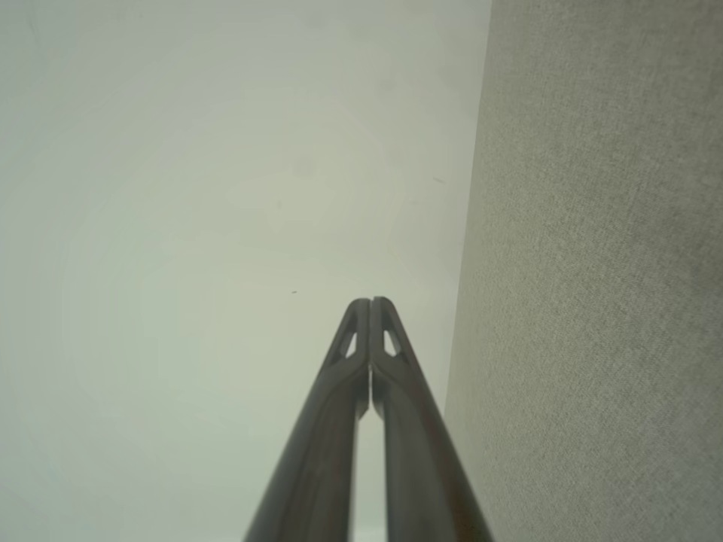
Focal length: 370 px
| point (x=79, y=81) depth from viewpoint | 0.415 m |
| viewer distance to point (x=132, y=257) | 0.470 m |
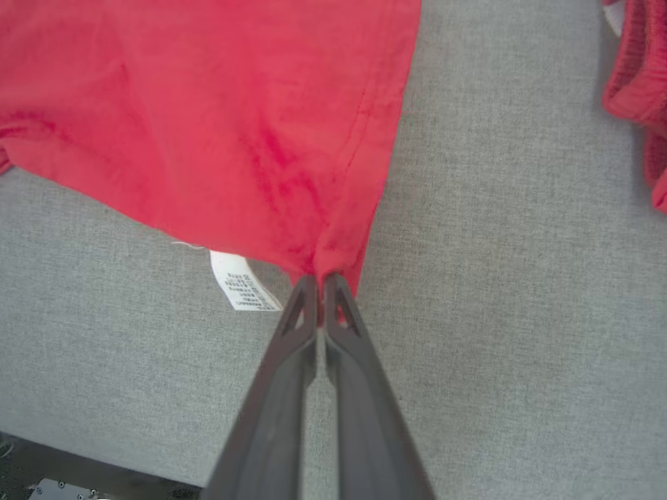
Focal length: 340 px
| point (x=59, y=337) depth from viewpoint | 0.178 m |
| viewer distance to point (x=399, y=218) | 0.165 m |
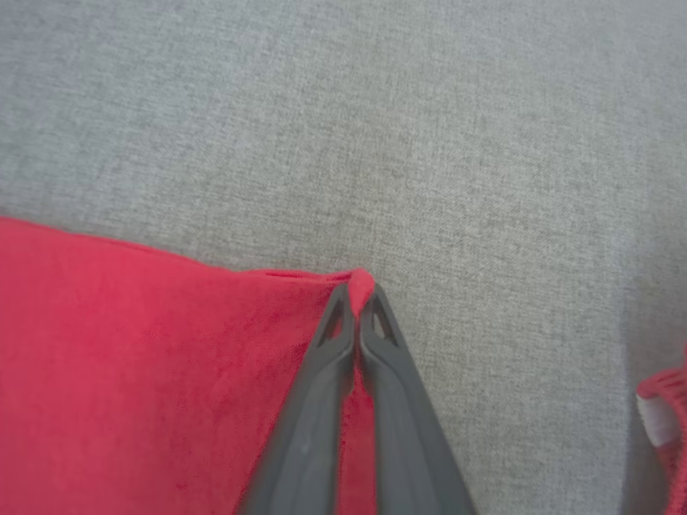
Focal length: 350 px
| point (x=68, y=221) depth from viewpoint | 0.104 m |
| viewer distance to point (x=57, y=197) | 0.106 m |
